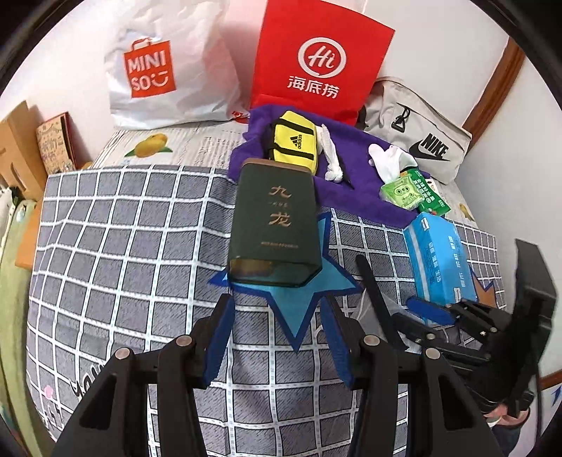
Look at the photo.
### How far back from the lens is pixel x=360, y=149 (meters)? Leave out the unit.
0.384

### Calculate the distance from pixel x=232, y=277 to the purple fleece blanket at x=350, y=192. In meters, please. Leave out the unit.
0.179

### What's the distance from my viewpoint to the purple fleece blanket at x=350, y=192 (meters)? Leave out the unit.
0.264

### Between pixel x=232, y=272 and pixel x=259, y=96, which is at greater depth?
pixel x=259, y=96

